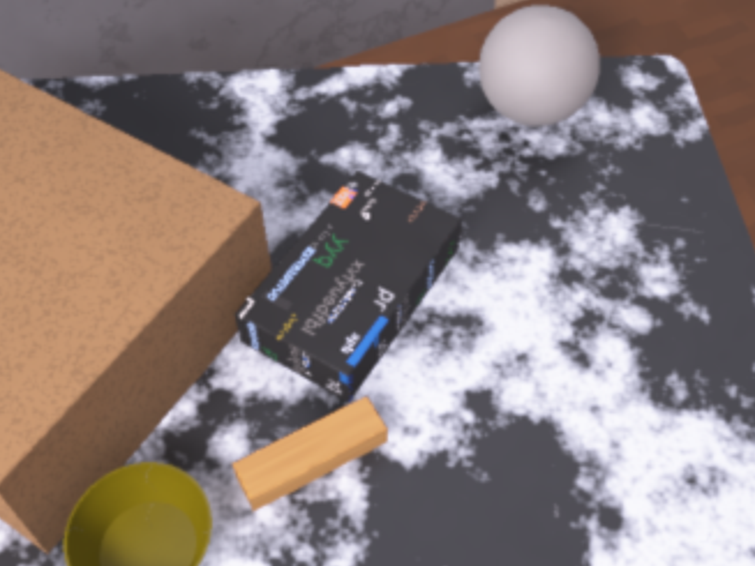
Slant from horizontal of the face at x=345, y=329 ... 0°
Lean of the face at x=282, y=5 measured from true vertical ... 0°
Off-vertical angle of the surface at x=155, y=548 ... 90°
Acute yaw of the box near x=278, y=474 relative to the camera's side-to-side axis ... 29°
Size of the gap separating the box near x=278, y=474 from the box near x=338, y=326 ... 7 mm
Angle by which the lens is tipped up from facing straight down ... 35°
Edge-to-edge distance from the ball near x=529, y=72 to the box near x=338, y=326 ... 80 mm
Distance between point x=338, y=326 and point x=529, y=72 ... 175 mm
